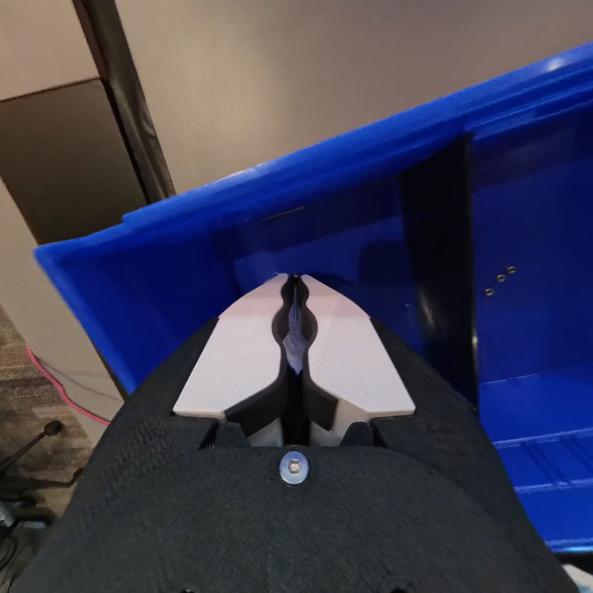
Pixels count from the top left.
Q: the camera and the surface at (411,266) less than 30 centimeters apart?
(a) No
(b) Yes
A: b
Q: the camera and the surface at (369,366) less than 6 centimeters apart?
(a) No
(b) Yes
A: a
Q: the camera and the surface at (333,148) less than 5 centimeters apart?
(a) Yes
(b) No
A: b
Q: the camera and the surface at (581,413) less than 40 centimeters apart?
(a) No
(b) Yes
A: b
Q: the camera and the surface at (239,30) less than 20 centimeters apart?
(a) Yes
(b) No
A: a
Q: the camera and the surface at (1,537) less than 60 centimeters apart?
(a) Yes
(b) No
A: b
